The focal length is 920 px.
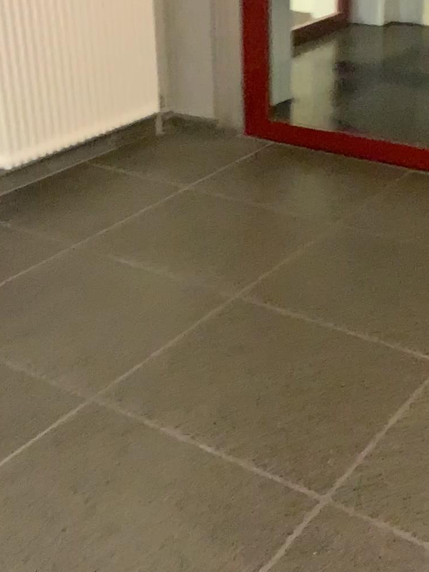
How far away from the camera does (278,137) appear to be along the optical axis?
168 inches

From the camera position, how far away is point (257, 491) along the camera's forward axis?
2.18m

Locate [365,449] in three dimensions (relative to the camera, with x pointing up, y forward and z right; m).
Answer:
(-0.40, 2.30, 0.37)

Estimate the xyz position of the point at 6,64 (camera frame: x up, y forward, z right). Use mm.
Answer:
(879, 3620, -825)

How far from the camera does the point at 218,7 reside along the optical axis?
4272 millimetres

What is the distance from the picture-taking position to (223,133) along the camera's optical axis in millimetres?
4461

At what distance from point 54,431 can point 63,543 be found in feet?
1.34

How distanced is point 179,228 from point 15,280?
0.67 meters

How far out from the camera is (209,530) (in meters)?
2.07

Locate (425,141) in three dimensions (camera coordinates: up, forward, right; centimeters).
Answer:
(65, 411, 96)

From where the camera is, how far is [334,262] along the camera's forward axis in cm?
320

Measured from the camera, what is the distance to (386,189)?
379cm

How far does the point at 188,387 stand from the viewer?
256cm

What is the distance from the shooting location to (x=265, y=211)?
3.64m
